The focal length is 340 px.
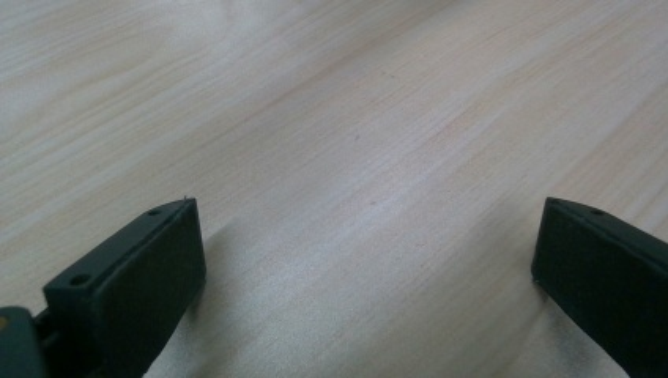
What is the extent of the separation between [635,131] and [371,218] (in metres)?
0.129

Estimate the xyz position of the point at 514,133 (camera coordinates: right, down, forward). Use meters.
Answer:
(0.082, -0.025, 0.153)

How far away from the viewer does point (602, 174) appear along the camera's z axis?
14.4 cm

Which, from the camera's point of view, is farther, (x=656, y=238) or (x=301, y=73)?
(x=301, y=73)

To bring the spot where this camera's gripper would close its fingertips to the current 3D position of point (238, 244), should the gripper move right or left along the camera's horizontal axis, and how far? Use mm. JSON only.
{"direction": "left", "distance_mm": 47}

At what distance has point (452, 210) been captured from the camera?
0.137 metres

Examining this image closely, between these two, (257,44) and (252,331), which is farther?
(257,44)

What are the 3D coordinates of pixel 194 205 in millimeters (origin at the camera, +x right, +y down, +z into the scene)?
(-37, 5, 91)

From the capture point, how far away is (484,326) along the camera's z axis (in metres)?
0.118

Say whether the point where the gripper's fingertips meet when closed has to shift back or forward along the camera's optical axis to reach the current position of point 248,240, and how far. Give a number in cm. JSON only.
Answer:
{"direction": "forward", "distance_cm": 1.9}

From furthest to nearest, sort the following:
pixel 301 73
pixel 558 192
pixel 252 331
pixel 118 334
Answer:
pixel 301 73
pixel 558 192
pixel 252 331
pixel 118 334

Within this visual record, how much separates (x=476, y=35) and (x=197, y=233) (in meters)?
0.171

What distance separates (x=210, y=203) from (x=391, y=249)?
0.074 meters

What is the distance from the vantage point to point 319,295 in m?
0.123

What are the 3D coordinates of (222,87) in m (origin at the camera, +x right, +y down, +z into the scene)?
(-0.053, -0.049, 0.164)

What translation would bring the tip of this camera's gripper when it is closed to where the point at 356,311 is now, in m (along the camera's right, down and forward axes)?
(-0.002, 0.037, 0.008)

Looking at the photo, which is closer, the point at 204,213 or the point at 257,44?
the point at 204,213

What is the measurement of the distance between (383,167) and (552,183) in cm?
7.1

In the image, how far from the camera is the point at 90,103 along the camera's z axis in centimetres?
16.0

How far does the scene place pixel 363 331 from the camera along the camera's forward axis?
117mm

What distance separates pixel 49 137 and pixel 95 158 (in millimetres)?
26

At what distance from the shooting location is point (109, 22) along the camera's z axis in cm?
18.4

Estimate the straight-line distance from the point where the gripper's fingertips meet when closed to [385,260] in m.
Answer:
0.027

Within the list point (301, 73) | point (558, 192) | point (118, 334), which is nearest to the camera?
point (118, 334)

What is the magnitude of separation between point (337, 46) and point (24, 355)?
168mm

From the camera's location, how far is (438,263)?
12.8 centimetres

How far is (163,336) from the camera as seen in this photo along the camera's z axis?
76 mm
